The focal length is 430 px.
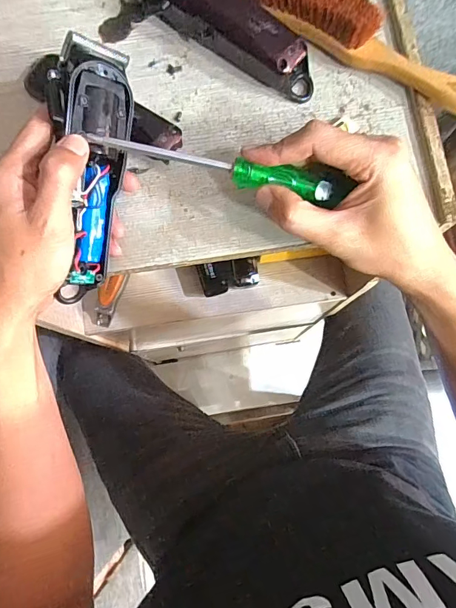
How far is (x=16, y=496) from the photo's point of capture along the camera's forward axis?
31.6cm

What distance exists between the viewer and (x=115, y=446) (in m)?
0.650

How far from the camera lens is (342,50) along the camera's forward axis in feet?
1.136

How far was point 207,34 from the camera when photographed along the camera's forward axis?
13.62 inches

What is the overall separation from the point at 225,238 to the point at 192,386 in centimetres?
93.6

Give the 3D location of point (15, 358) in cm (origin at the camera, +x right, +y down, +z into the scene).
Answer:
(-14.6, 3.8, 29.6)

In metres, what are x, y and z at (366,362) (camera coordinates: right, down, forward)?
(0.208, 0.088, 0.646)

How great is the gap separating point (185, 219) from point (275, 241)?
0.074 metres

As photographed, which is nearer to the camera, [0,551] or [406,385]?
[0,551]

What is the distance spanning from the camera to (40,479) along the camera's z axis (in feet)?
1.063

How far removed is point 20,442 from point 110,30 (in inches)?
13.63

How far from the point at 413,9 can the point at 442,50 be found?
0.107m

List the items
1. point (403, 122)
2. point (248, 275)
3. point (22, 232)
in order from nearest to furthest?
1. point (22, 232)
2. point (403, 122)
3. point (248, 275)

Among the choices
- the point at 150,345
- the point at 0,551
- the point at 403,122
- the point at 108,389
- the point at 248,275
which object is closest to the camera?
the point at 0,551

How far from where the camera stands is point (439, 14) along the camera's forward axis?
0.562m

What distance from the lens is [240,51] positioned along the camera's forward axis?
34.6cm

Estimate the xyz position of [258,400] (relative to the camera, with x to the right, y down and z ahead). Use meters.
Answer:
(0.087, 0.273, 1.219)

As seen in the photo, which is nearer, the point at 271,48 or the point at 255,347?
the point at 271,48

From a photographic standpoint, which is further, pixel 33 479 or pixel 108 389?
pixel 108 389

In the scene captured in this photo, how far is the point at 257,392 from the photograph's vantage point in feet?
4.004

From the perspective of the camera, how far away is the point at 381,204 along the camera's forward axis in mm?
265

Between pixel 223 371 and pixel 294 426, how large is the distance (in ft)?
2.003

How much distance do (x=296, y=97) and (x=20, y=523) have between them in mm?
396
